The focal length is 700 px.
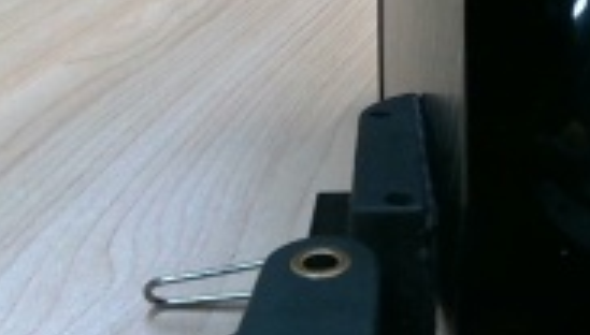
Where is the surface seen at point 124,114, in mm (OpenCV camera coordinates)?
(-61, -20, 273)

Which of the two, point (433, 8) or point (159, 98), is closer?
point (433, 8)

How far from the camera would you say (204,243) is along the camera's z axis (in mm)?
238

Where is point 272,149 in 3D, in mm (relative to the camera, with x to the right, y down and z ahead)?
(-7, -7, 269)

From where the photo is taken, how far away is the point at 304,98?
290mm

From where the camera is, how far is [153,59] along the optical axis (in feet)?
0.97

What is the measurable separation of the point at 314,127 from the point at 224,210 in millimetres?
54

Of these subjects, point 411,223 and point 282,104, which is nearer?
point 411,223

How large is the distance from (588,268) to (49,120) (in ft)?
0.76

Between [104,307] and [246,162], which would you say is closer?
[104,307]

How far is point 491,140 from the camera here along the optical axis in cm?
6.8

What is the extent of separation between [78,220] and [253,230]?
55mm

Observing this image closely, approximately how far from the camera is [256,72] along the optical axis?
29.7 cm

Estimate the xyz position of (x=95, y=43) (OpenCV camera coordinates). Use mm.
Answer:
(-78, -50, 298)

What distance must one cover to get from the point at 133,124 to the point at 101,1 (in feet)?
0.25

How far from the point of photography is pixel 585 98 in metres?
0.07

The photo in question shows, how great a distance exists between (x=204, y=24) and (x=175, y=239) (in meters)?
0.12

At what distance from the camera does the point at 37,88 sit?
279mm

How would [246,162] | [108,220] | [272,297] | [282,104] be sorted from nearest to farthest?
[272,297], [108,220], [246,162], [282,104]

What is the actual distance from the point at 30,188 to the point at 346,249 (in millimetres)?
192

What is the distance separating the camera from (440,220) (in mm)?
87

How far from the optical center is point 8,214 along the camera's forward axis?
239 mm

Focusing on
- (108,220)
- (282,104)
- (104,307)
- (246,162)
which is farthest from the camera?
(282,104)
